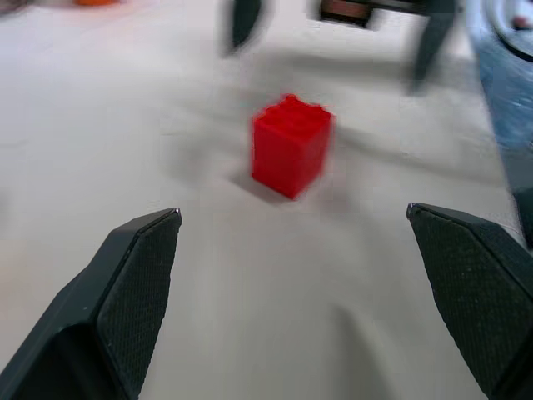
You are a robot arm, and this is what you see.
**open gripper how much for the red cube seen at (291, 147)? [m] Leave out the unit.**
0.043

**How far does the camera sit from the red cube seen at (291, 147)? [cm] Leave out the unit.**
15.1

